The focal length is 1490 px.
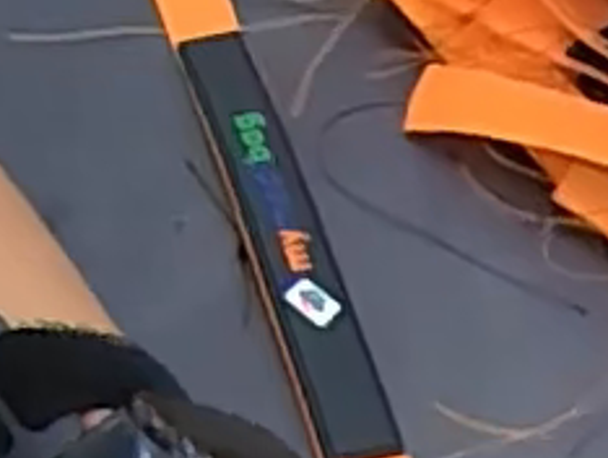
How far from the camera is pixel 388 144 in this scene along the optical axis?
39.1 centimetres

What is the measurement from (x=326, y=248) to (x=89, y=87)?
8.2 centimetres

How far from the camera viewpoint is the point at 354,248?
36.7cm

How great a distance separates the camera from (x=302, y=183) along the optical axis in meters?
0.38

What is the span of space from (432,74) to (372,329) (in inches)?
3.07

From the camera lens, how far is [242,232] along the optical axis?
36.7 cm

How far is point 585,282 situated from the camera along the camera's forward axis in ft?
1.19

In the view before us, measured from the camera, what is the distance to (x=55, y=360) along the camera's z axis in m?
0.26

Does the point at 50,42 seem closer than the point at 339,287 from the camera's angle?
No

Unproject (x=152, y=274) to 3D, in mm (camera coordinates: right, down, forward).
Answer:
(-36, 11, 354)

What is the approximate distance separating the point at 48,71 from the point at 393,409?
137 mm

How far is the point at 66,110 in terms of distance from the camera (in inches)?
15.32

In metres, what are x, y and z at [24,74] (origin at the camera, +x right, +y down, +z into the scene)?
(-0.075, -0.042, 0.399)

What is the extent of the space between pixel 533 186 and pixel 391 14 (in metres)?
0.07

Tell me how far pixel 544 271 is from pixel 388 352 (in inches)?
1.76

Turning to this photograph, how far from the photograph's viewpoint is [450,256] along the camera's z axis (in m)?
0.37

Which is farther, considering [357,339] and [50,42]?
[50,42]

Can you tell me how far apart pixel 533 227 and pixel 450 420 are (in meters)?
0.06

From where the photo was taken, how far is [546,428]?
0.34m

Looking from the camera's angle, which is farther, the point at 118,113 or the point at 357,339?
the point at 118,113

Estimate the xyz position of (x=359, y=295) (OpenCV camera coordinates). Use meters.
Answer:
(0.013, 0.016, 0.357)
